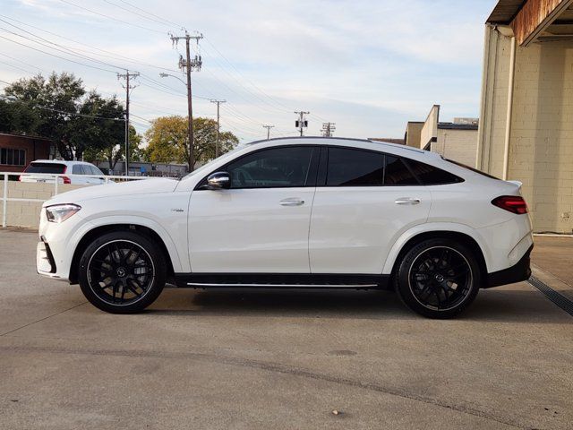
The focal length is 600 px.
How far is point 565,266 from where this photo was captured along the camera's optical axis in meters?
9.40

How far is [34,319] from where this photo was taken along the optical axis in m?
5.60

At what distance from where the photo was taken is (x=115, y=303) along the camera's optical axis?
575cm

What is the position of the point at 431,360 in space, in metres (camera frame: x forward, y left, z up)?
(4.53, -1.09, -1.09)

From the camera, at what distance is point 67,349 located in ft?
15.2

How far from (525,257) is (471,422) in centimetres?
281

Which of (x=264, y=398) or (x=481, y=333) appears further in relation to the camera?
(x=481, y=333)

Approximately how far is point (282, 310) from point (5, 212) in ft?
33.7

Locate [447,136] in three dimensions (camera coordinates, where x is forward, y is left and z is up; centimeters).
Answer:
(2934, -782, 381)

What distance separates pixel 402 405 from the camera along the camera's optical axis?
3639 mm

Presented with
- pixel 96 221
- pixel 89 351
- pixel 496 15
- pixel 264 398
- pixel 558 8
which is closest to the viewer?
pixel 264 398

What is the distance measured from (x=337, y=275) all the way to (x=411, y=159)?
134 centimetres

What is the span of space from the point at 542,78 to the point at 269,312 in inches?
426

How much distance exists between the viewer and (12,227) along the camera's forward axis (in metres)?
14.2

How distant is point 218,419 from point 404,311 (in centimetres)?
323

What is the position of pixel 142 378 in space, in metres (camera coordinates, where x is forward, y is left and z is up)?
(4.01, 0.96, -1.09)

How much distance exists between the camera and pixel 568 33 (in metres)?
13.3

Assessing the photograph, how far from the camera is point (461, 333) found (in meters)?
5.33

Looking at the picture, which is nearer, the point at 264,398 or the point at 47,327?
the point at 264,398

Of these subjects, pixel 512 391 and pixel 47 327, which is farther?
pixel 47 327

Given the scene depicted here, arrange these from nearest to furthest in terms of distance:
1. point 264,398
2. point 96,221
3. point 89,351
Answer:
point 264,398 → point 89,351 → point 96,221

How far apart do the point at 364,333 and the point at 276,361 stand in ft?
3.74

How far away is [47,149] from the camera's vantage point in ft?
173
